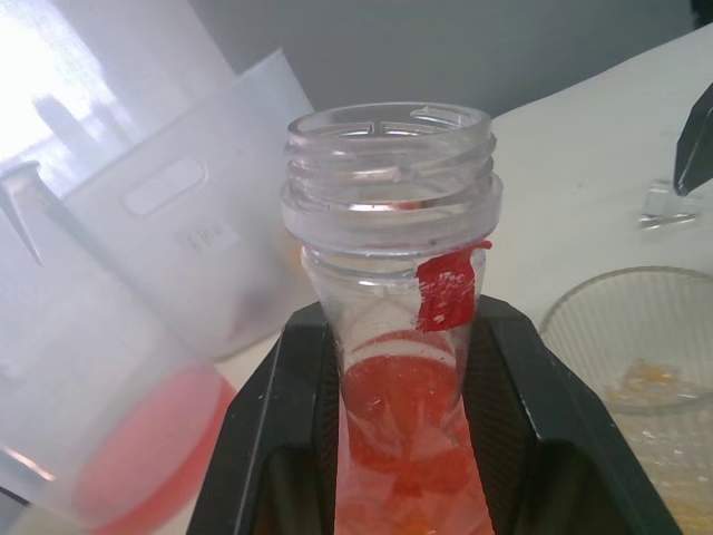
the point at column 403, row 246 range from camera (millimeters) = 67
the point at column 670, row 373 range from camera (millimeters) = 224
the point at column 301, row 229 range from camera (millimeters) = 72
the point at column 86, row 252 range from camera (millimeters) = 312
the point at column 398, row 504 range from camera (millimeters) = 91
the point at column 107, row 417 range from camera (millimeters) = 309
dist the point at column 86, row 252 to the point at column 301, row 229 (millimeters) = 304
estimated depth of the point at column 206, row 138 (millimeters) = 367
